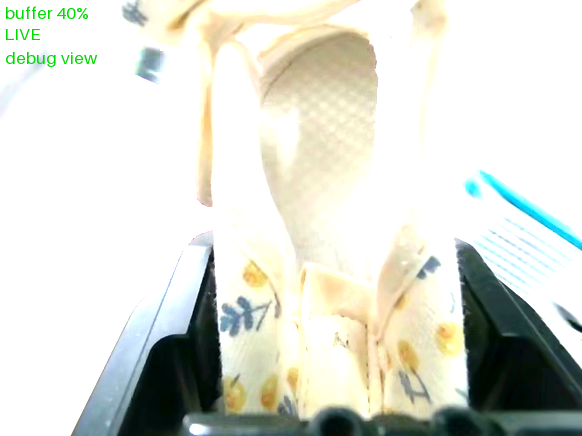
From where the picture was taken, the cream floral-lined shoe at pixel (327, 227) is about 11.0 centimeters away.
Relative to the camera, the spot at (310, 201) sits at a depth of 11.4 centimeters.
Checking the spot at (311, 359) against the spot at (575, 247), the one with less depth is the spot at (311, 359).
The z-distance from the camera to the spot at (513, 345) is 6.0 centimeters.
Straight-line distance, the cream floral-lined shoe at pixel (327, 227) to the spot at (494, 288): 5.2 centimeters.
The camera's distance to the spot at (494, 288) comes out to 6.8 centimeters.
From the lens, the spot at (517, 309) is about 6.4 centimeters away.
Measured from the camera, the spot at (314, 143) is 11.5 centimeters away.
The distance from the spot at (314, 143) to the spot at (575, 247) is 57.9 centimeters.
